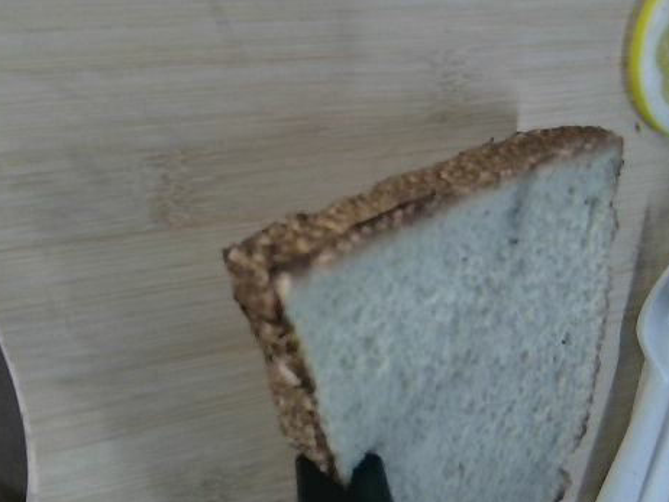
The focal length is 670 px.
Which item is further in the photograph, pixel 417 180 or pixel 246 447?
pixel 246 447

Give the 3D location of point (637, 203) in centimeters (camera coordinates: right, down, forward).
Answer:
(10.0, -1.6, 22.6)

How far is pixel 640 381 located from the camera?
0.259 meters

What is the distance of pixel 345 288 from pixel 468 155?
56 mm

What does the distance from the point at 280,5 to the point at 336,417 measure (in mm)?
94

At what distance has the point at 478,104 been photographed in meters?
0.186

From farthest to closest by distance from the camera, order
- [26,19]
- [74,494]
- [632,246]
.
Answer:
1. [632,246]
2. [74,494]
3. [26,19]

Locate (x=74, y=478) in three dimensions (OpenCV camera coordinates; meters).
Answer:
(-0.068, 0.060, 0.173)

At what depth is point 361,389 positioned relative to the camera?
131mm

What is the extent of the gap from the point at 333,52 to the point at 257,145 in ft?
0.097

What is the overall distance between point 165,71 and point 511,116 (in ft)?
0.320

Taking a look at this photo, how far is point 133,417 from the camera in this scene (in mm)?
176

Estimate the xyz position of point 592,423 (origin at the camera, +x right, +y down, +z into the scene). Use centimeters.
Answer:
(9.7, 6.5, 25.9)

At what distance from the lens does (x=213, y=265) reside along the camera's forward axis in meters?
0.171

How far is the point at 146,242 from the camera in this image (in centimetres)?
16.2

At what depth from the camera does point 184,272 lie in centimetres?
16.9

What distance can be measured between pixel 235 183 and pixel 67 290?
0.048m

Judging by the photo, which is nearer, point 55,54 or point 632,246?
point 55,54

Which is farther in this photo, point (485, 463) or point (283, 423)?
point (485, 463)

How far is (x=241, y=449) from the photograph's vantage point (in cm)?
19.3

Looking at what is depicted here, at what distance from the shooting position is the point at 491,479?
0.179m

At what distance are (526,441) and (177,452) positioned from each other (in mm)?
96

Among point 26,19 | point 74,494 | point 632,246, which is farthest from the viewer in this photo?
point 632,246
